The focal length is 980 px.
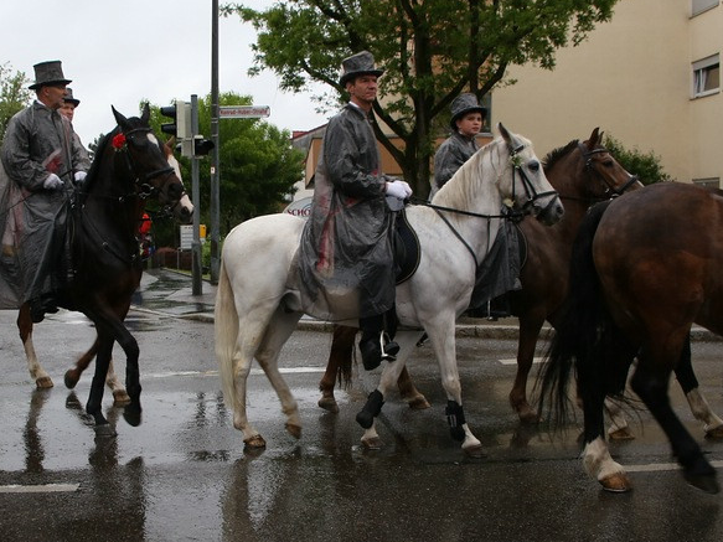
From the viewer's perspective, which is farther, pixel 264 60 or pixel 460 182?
pixel 264 60

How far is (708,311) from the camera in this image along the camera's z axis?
570 centimetres

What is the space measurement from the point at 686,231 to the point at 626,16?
29.4 meters

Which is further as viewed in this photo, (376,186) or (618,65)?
(618,65)

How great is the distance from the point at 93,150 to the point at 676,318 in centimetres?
529

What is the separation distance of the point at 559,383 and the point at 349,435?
5.58 ft

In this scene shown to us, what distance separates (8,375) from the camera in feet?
32.2

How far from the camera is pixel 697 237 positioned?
5.51 m

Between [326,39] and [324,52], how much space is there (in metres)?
0.34

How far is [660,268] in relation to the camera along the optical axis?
18.1 feet

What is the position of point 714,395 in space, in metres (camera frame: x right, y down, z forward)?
(2.96, 1.04, 8.59)

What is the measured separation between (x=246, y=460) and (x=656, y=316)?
2.66 meters

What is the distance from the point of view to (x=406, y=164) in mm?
25167

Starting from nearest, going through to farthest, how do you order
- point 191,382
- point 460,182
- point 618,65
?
point 460,182 < point 191,382 < point 618,65

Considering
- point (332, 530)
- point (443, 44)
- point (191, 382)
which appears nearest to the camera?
point (332, 530)

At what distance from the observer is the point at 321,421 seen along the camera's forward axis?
7585 millimetres

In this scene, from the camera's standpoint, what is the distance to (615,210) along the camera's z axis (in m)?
5.80

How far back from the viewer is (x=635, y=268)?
5570mm

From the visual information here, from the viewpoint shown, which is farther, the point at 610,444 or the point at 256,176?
the point at 256,176

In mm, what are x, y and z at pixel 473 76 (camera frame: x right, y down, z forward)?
(2601, -4583, 23126)

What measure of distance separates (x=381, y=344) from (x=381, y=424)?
3.06 feet

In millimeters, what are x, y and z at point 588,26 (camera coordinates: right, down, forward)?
(5432, -5893, 23899)

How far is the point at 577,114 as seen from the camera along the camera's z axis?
33.7 m
